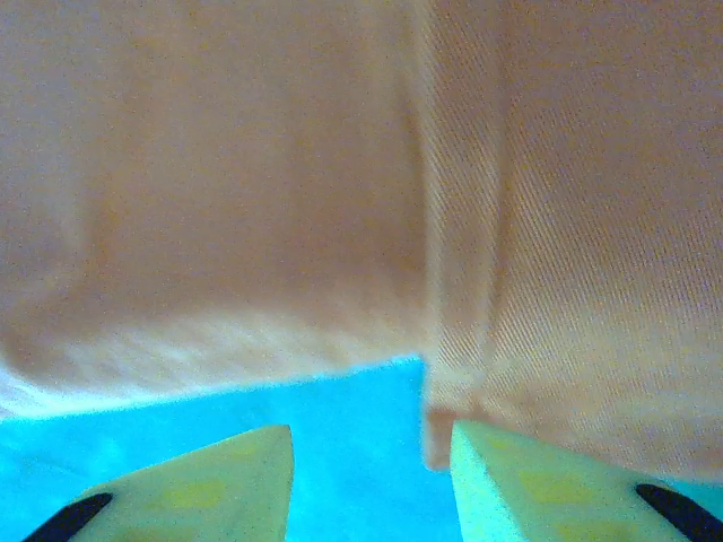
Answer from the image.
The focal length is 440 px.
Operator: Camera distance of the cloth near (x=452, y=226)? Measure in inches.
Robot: 5.8 in
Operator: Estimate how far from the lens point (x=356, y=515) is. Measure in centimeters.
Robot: 19.7 cm
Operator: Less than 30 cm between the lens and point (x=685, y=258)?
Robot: yes
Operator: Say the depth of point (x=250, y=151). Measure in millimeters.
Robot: 161 mm
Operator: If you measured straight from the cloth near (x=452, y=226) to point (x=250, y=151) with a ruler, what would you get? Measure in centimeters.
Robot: 7.8 cm
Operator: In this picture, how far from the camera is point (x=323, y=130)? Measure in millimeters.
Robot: 157 mm
